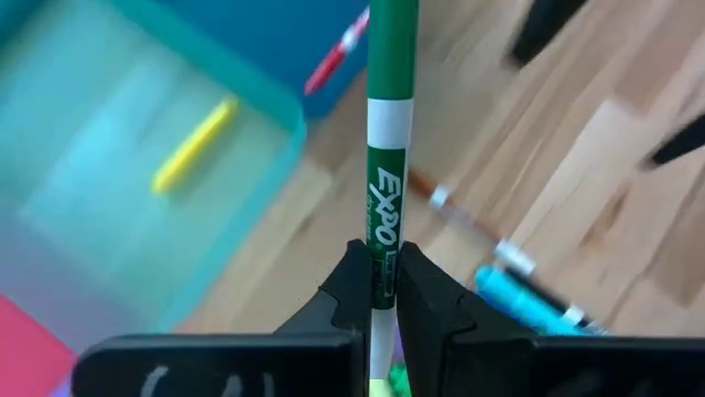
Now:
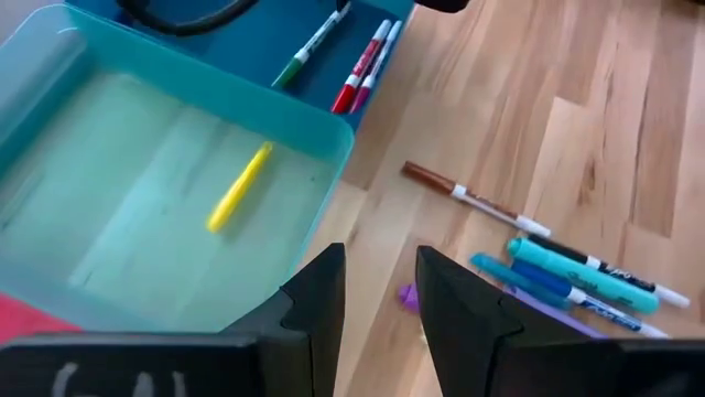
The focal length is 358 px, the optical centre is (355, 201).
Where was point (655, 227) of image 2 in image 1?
[675, 289]
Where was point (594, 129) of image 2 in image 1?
[643, 150]
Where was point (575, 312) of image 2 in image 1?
hidden
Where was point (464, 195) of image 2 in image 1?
[443, 204]
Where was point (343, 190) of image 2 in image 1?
[307, 170]
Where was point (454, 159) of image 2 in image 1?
[447, 156]
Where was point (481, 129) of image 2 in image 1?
[493, 124]
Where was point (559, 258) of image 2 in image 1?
[530, 303]
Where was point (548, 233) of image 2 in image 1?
[531, 268]
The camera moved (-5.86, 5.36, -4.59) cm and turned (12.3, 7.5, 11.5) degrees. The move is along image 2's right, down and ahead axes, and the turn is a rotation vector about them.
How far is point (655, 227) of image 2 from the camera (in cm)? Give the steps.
Match in image 1: (675, 289)
Lens distortion: small
With the camera's turn undone = (675, 289) rotated by (-12.3, -7.5, -11.5) degrees = (631, 301)
Parallax in y = 301 - 227 = 74 px
Pixels from centre = 301 - 201 = 100 px
Depth = (focal length * move down - pixels from centre * move ahead) / parallax = (358 * 5.36 - 100 * (-4.59)) / 74 = (1918.88 - (-459)) / 74 = 2377.88 / 74 = 32.1 cm
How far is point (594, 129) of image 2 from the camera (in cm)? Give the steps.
Match in image 1: (643, 150)
Lens distortion: small
With the camera's turn undone = (643, 150) rotated by (-12.3, -7.5, -11.5) degrees = (561, 182)
Parallax in y = 182 - 129 = 53 px
Pixels from centre = 182 - 201 = -19 px
Depth = (focal length * move down - pixels from centre * move ahead) / parallax = (358 * 5.36 - (-19) * (-4.59)) / 53 = (1918.88 - 87.21) / 53 = 1831.67 / 53 = 34.6 cm
